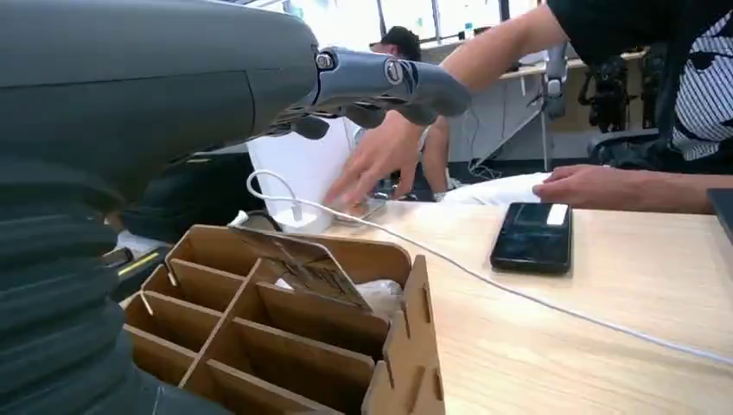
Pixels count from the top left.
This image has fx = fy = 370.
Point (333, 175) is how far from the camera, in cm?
58.4
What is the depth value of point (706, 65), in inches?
19.7
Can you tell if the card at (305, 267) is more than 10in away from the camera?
No
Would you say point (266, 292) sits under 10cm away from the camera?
No
